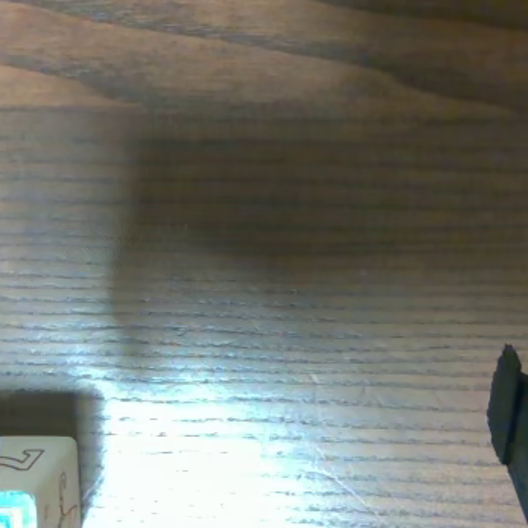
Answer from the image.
The depth of the end block seen at column 31, row 483 is 5 in.
Relative to the jaws, the side-to-side position of the end block seen at column 31, row 483 is 2 in left.
